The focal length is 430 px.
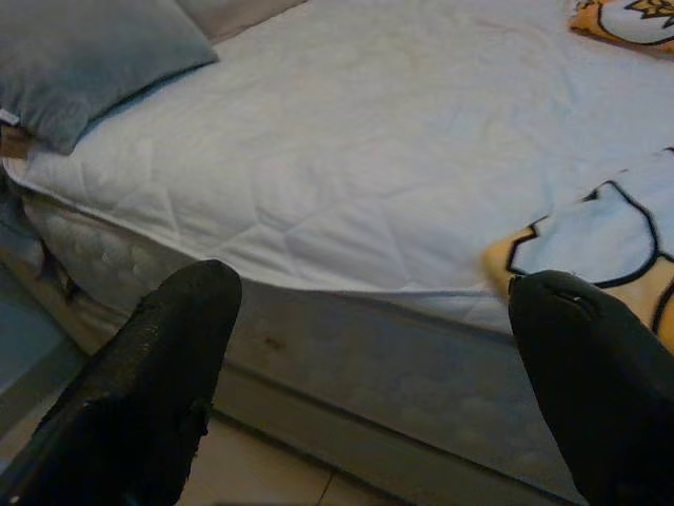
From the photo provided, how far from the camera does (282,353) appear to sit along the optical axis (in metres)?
0.589

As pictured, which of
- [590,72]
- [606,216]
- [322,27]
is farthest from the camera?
[322,27]

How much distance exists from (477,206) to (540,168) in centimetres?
8.8

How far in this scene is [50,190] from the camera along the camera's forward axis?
660mm

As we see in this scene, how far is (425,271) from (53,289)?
829 mm

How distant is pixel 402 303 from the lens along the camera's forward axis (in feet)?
1.338

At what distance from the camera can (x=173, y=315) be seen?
0.238ft

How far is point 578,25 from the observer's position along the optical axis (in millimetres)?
708

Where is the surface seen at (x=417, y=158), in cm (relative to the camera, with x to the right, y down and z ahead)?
(9.0, -10.8, 48.9)

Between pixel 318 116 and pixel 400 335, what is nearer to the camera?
pixel 400 335

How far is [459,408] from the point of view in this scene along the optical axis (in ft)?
1.560

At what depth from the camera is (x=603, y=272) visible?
32.3cm

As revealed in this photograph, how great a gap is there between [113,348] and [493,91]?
0.630m

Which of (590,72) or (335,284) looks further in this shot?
(590,72)

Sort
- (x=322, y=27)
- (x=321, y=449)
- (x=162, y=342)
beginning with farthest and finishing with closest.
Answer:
(x=322, y=27)
(x=321, y=449)
(x=162, y=342)

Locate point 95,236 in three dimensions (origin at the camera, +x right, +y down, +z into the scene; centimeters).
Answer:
(-36.5, -2.7, 65.1)

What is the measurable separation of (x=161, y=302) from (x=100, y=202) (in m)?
0.616

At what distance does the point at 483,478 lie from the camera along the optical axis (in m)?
0.550

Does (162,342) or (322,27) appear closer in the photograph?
(162,342)

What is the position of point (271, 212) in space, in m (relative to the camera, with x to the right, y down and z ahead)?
(-0.075, -0.047, 0.491)

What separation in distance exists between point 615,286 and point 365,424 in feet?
1.331

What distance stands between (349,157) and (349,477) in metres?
0.612

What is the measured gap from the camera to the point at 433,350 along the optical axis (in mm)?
433
